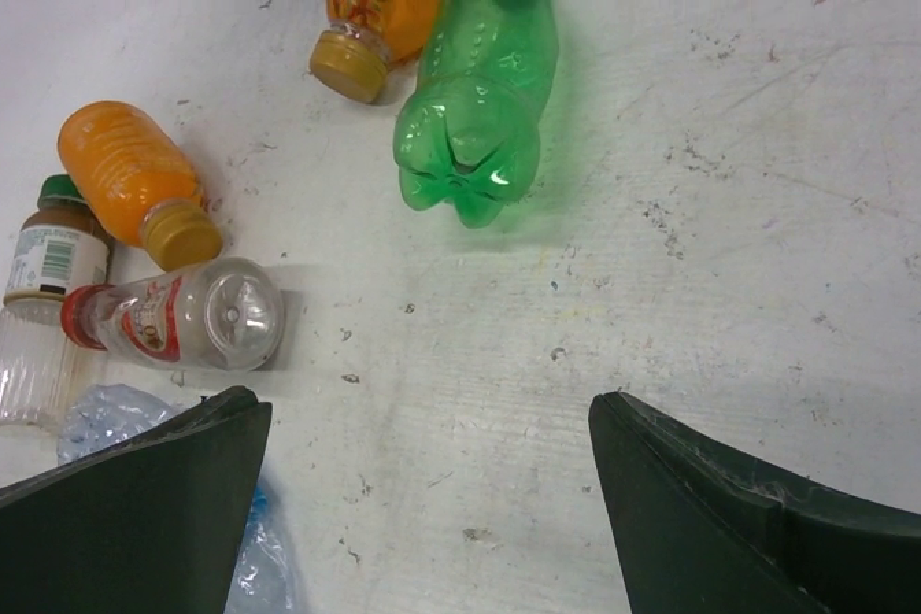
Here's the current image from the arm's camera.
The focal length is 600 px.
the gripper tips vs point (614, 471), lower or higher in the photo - Higher.
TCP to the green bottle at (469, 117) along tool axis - 4.8 in.
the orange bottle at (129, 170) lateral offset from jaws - Left by 6.8 in.
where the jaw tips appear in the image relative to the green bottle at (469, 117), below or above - Below.
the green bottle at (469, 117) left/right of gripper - Right.
